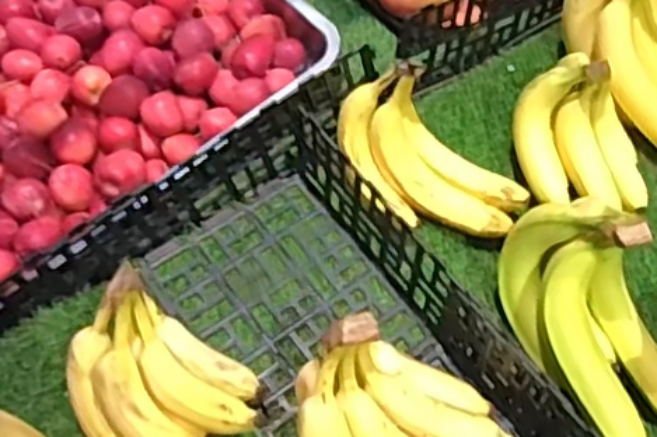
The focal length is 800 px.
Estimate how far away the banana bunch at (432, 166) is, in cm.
76.3
